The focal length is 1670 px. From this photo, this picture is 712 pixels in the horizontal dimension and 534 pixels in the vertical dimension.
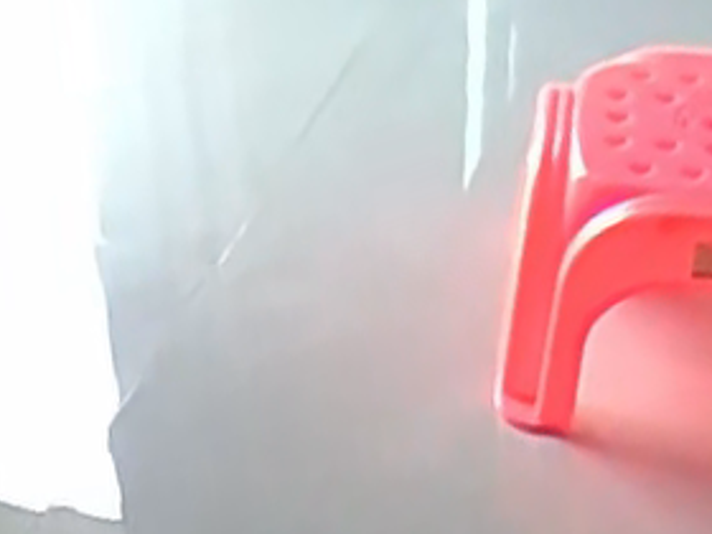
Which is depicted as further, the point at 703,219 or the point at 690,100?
the point at 690,100

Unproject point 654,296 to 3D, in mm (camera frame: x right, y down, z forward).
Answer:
(198, 20, 1101)

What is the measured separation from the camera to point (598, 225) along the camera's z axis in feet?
3.62

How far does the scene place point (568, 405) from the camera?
46.39 inches

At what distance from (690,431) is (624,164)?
204mm

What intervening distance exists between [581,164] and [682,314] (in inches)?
4.92

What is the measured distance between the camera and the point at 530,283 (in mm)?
1165

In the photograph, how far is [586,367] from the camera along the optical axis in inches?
45.43

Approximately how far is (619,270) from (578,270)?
31mm

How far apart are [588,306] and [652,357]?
0.195ft

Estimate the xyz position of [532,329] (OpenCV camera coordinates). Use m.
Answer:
(0.124, 0.044, 1.169)

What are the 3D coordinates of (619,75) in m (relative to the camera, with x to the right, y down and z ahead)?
(0.191, -0.139, 1.201)

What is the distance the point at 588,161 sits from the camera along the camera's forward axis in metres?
1.12

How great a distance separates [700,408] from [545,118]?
24.4 centimetres

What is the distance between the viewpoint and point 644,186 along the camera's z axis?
1.11m

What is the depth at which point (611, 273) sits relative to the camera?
1.10m

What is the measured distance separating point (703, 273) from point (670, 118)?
132mm

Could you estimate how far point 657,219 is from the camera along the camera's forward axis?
1.07 meters

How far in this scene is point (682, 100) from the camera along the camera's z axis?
1172 millimetres
